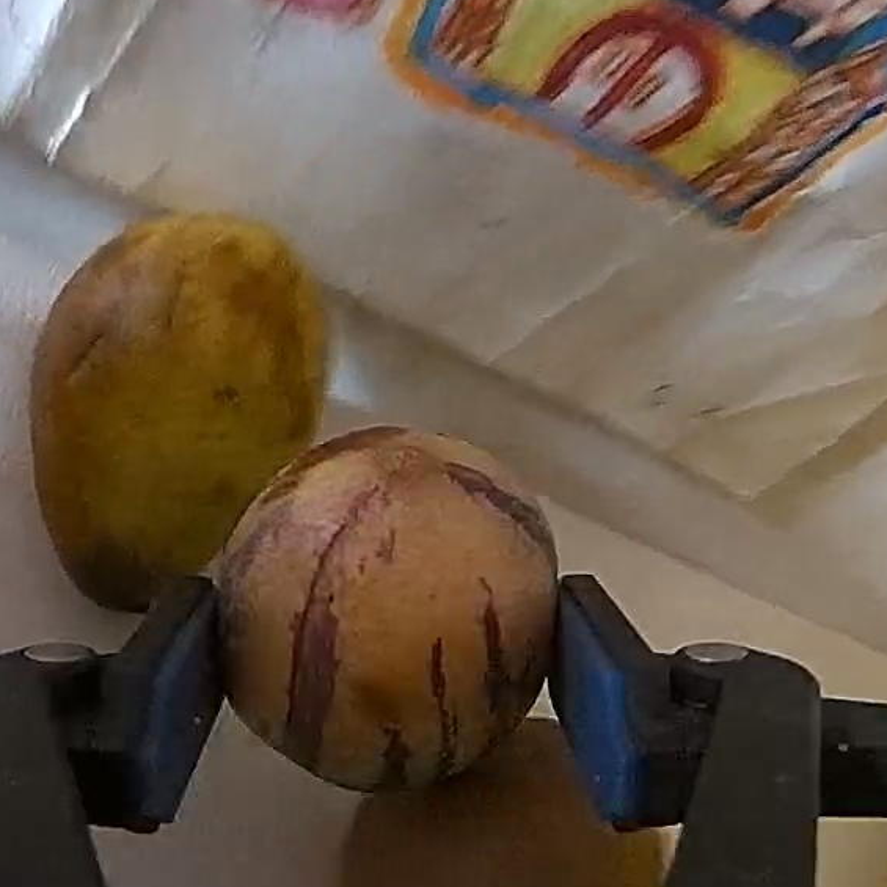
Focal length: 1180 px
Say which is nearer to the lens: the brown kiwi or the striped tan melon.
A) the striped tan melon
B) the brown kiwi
A
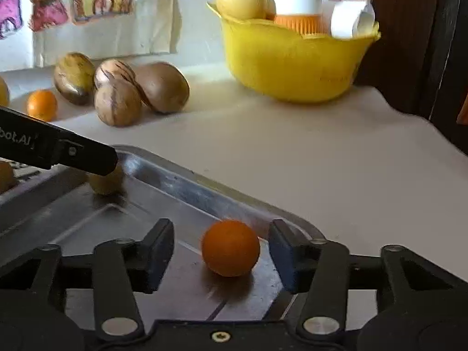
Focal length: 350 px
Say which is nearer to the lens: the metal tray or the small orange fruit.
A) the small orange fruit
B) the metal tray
A
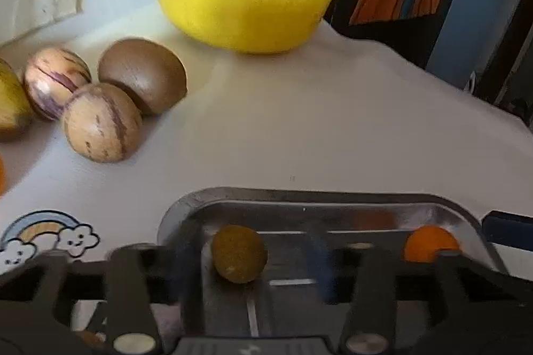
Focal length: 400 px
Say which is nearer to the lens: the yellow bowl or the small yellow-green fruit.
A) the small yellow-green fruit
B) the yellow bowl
A
